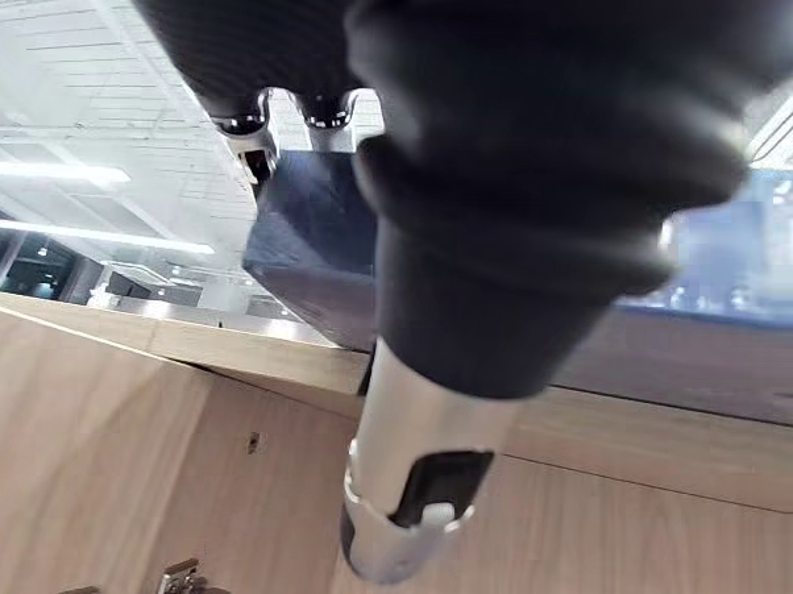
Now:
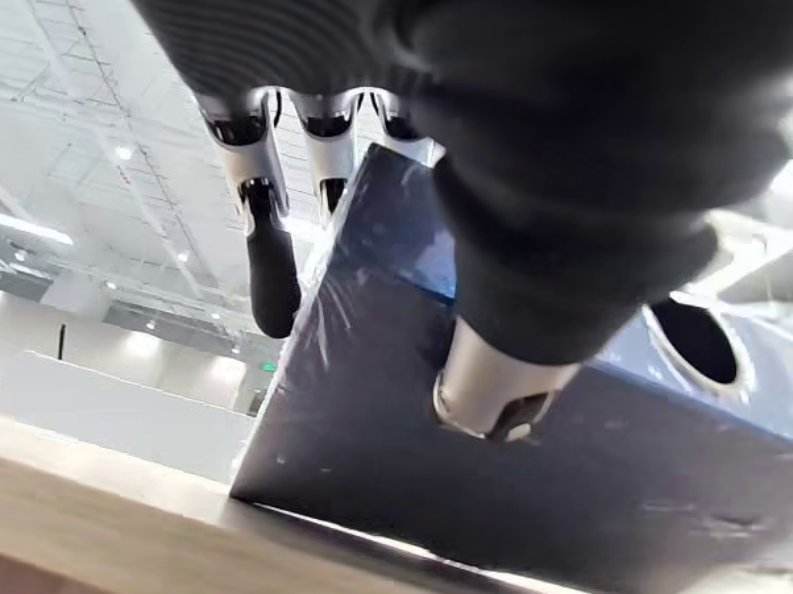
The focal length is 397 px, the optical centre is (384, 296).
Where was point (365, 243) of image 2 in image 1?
moved
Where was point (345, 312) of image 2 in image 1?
moved
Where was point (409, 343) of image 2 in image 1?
moved
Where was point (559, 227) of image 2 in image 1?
on the gripper
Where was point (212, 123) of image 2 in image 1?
on the gripper
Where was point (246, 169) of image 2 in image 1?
moved
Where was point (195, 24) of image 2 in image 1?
on the gripper
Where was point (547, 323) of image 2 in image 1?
on the gripper
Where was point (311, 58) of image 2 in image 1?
on the gripper
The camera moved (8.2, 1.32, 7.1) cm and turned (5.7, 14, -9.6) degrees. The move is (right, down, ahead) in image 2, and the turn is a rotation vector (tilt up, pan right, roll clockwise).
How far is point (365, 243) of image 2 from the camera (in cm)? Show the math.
Match in image 1: it moved, so can't triangulate
Depth ≈ 8.3 cm
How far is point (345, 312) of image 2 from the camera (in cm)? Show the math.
Match in image 1: it moved, so can't triangulate
Depth ≈ 8.5 cm
